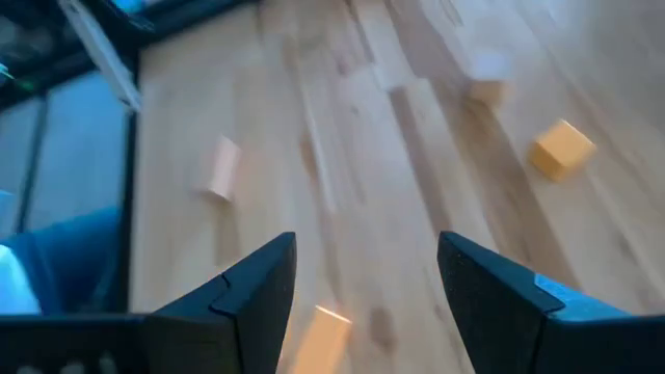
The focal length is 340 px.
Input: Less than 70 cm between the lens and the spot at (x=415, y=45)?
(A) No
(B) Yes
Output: B
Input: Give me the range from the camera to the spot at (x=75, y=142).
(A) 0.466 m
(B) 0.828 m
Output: A
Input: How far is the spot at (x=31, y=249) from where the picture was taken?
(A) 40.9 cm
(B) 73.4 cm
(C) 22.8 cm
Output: A
